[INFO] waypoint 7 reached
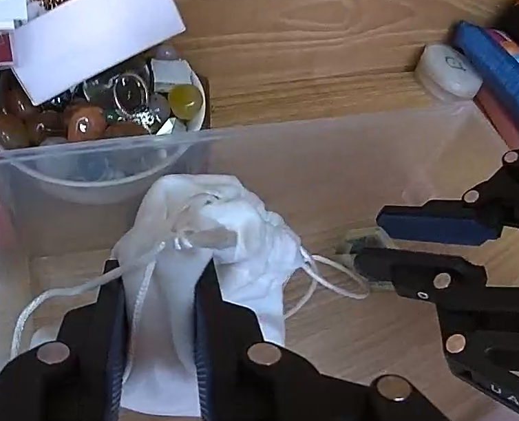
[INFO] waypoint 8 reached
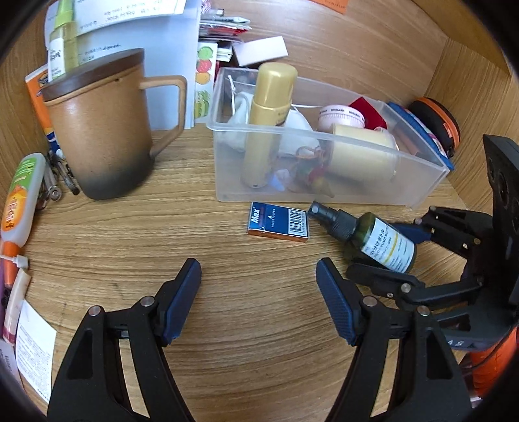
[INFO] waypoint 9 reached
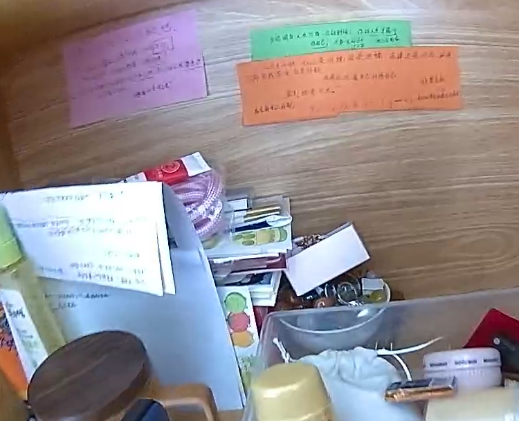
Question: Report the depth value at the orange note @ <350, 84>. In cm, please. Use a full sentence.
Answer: The orange note @ <350, 84> lies at roughly 38.2 centimeters from the camera.

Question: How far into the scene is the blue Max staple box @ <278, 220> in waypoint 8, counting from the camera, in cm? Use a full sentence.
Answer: The depth of the blue Max staple box @ <278, 220> in waypoint 8 is 15.5 centimeters.

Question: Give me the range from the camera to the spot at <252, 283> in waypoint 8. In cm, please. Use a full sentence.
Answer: The camera sees the spot at <252, 283> in waypoint 8 at a depth of 12.9 centimeters.

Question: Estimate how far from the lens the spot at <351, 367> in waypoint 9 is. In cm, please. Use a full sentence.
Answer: From where the picture was taken, the spot at <351, 367> in waypoint 9 is about 30.8 centimeters away.

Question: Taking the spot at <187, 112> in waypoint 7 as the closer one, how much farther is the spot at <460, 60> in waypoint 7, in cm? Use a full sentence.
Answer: Taking the spot at <187, 112> in waypoint 7 as the reference, the spot at <460, 60> in waypoint 7 is farther away by 16.2 centimeters.

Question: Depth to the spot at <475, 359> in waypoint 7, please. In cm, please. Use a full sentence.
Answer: The distance from the camera to the spot at <475, 359> in waypoint 7 comes out to 12.2 centimeters.

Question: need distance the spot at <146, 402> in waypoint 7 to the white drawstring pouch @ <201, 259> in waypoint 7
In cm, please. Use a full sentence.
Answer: The spot at <146, 402> in waypoint 7 and the white drawstring pouch @ <201, 259> in waypoint 7 are 5.5 centimeters apart.

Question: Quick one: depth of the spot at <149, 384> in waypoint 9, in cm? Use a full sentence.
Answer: The camera is separated from the spot at <149, 384> in waypoint 9 by 24.3 centimeters.

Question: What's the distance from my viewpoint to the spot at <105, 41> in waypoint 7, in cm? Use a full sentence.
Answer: The range from the camera to the spot at <105, 41> in waypoint 7 is 15.0 centimeters.

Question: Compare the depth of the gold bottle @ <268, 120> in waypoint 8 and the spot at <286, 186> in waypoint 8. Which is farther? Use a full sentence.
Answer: Checking the gold bottle @ <268, 120> in waypoint 8 against the spot at <286, 186> in waypoint 8, the farther from the camera turns out to be the spot at <286, 186> in waypoint 8.

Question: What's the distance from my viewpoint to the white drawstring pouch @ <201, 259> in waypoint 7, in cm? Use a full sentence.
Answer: Measured from the camera, the white drawstring pouch @ <201, 259> in waypoint 7 is 11.3 centimeters away.

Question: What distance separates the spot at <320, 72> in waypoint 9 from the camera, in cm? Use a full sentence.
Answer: The distance from the camera to the spot at <320, 72> in waypoint 9 is 38.1 centimeters.

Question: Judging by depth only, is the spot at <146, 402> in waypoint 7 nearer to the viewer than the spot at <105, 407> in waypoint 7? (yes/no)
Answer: no

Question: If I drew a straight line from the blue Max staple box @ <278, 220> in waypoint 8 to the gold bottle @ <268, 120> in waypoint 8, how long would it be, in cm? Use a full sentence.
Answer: The distance separating the blue Max staple box @ <278, 220> in waypoint 8 and the gold bottle @ <268, 120> in waypoint 8 is roughly 7.6 centimeters.

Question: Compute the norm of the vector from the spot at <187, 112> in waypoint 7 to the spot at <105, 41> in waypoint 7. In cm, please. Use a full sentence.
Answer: The Euclidean distance from the spot at <187, 112> in waypoint 7 to the spot at <105, 41> in waypoint 7 measures 5.8 centimeters.

